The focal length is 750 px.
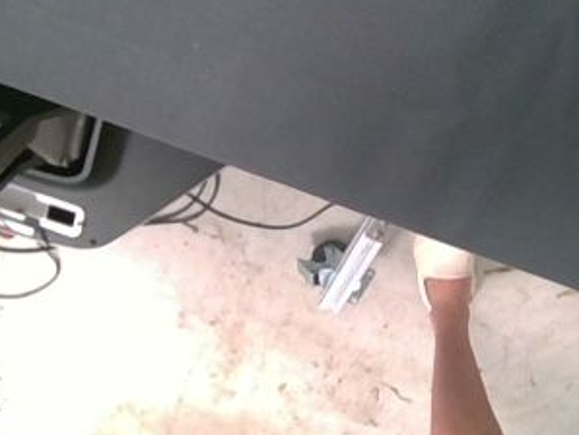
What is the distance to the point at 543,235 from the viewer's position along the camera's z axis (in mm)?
257

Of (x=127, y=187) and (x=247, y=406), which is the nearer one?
(x=127, y=187)

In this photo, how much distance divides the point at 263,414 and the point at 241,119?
4.693 feet

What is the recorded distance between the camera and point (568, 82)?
0.728 ft

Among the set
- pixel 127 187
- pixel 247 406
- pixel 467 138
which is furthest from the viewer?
pixel 247 406

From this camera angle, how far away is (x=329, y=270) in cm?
127.1

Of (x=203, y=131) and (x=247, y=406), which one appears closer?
(x=203, y=131)

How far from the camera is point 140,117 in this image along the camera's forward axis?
245 millimetres

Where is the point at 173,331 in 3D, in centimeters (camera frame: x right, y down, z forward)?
(-22.4, 21.9, 145.9)

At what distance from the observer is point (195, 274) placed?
53.56 inches

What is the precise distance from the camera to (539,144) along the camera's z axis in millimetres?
236

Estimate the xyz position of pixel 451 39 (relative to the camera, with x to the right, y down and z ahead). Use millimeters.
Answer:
(47, -52, 218)

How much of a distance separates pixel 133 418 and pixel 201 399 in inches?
7.01

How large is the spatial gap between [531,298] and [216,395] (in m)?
0.668

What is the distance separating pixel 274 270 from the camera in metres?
1.339

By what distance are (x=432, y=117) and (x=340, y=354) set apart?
4.147ft

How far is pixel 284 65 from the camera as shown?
22.8 centimetres

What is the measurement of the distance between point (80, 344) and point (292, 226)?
1.769ft

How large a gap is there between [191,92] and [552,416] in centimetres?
145.6

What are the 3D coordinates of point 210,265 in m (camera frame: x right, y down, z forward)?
(-0.140, 0.084, 1.340)

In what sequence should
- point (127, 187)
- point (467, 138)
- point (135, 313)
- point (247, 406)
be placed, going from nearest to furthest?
point (467, 138) → point (127, 187) → point (135, 313) → point (247, 406)

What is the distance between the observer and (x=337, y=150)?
0.245 metres

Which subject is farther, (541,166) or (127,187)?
(127,187)
